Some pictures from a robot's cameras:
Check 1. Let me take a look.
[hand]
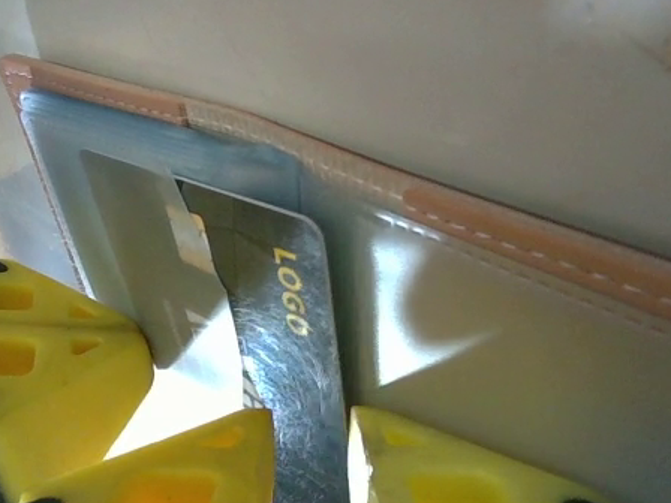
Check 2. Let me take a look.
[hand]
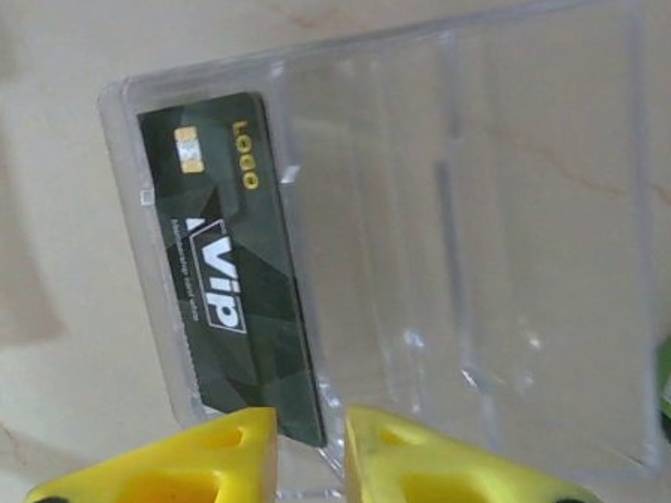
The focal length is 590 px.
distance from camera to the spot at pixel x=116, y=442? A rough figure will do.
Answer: Approximately 19 cm
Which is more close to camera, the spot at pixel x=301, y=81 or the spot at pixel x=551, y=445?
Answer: The spot at pixel x=301, y=81
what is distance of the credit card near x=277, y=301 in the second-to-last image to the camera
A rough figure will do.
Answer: Approximately 9 cm
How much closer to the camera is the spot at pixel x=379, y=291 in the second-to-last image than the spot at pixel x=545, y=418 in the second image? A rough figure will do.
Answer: 12 cm
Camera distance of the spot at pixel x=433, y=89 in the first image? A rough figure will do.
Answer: Approximately 6 cm
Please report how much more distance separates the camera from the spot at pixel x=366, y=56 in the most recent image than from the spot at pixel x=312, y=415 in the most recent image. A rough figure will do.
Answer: Approximately 2 cm
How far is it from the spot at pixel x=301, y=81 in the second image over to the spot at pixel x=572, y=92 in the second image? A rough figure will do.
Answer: Approximately 8 cm
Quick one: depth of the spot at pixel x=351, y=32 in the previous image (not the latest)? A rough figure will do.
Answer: Approximately 7 cm
